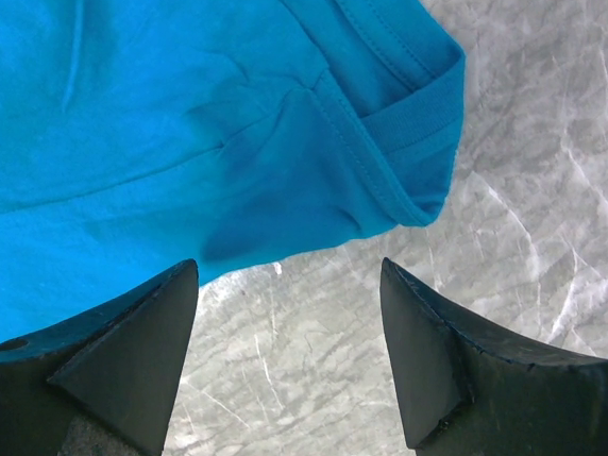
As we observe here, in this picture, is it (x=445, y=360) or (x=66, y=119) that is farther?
(x=66, y=119)

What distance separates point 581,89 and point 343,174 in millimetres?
101

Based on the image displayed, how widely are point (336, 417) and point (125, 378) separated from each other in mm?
165

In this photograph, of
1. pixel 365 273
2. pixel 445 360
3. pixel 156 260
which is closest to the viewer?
pixel 445 360

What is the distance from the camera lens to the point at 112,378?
3.30 inches

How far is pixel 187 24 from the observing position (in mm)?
143

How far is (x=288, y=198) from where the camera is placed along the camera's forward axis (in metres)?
0.164

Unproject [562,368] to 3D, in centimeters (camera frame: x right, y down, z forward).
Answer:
(2.8, 1.5, 4.4)

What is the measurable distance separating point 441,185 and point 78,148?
138 mm

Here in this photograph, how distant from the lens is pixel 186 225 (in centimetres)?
16.4

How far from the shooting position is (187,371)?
21.4 cm

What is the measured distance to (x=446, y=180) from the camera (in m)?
0.166

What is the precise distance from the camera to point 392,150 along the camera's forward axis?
0.528 feet

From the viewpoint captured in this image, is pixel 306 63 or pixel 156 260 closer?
pixel 306 63

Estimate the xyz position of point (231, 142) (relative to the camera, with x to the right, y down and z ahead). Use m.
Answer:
(-0.027, -0.031, 0.154)

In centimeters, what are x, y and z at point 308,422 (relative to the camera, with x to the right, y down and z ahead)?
(0.3, 10.7, 23.0)

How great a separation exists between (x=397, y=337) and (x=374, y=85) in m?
0.091

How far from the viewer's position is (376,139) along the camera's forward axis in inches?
6.28

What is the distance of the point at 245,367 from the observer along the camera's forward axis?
214 mm

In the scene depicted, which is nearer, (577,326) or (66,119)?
(66,119)

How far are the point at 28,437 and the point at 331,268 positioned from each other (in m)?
0.141

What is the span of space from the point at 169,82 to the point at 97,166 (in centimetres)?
4.1

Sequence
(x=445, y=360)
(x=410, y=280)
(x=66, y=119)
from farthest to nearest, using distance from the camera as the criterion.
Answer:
1. (x=66, y=119)
2. (x=410, y=280)
3. (x=445, y=360)
